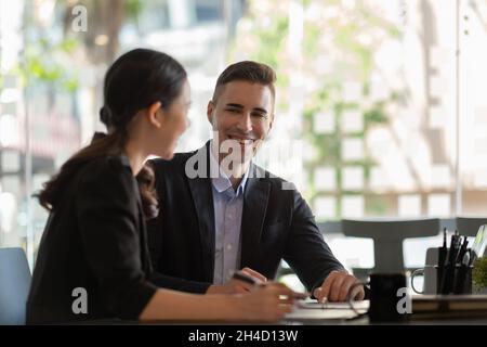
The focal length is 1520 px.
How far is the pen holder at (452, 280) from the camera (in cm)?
372.8
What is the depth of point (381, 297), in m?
3.122
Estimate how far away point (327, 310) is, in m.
3.405
